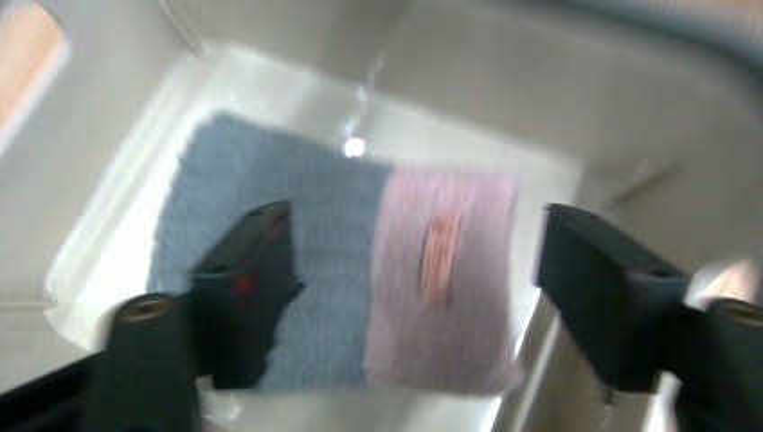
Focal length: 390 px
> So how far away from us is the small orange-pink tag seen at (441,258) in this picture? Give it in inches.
5.2 in
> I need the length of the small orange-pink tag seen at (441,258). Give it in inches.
1.3 in
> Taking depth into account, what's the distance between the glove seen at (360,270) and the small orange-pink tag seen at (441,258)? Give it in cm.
3.4 cm
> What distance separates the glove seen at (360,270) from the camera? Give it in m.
0.150 m
